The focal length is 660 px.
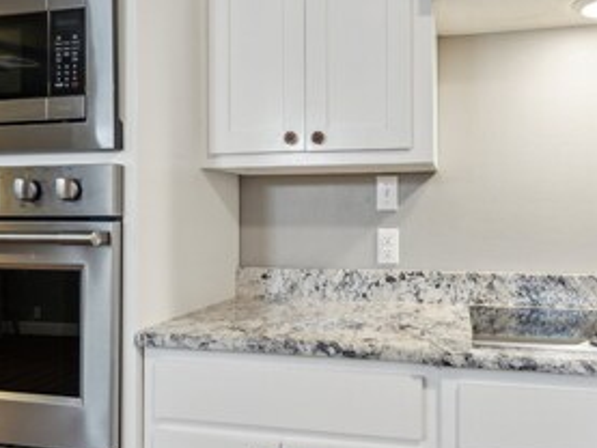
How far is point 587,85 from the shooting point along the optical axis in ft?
6.29

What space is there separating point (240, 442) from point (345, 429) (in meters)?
0.26

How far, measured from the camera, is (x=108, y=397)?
1.57 metres

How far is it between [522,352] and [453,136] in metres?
0.86

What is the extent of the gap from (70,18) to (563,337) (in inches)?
54.8

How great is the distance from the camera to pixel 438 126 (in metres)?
2.06

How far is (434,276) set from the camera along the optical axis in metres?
2.05

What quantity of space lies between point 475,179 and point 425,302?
0.41 m

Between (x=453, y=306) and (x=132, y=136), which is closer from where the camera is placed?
(x=132, y=136)

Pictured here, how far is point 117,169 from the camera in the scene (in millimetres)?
1561

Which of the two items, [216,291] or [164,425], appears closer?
[164,425]

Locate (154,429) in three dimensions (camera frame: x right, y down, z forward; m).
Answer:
(-0.34, 0.49, 1.61)

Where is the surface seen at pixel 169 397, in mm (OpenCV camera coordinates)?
(-306, 415, 1602)

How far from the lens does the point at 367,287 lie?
210 cm

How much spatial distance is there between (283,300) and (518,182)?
0.82 meters

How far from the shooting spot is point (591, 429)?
1321 mm

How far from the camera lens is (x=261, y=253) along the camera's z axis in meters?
2.22

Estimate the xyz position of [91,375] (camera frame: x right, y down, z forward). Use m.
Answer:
(-0.48, 0.36, 1.58)

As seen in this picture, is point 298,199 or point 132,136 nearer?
point 132,136

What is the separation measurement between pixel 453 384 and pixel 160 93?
101cm

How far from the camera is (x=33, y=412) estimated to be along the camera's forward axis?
1621 millimetres
